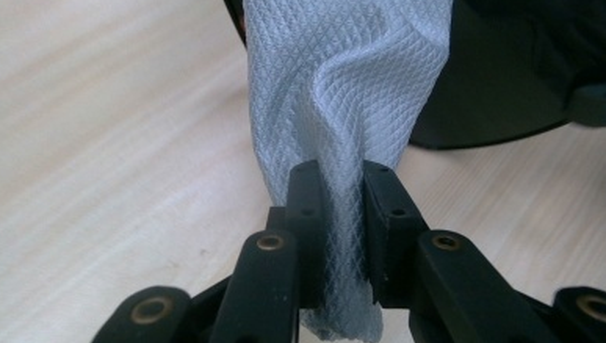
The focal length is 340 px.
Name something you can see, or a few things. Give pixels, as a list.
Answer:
- pale blue mesh cloth [343, 97]

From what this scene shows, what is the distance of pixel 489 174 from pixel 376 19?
17.2 cm

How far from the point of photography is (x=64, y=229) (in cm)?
17.3

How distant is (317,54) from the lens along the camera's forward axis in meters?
0.10

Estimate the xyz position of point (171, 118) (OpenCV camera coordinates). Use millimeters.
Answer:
(-76, -31, 196)

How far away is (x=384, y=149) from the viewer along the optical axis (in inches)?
4.18

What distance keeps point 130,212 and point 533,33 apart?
20.4cm

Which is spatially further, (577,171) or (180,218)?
(577,171)

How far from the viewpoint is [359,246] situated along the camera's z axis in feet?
0.30

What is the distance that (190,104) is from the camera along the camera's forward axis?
200 millimetres

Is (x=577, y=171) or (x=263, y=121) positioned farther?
(x=577, y=171)

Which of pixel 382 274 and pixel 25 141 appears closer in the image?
pixel 382 274

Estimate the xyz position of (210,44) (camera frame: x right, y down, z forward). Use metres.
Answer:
(-0.058, -0.080, 0.212)

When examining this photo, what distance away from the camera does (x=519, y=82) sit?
0.15 meters

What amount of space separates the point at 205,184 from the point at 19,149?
0.10 meters

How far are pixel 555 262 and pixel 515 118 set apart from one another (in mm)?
111

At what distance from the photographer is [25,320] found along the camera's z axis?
0.527 feet

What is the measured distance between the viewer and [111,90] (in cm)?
19.4
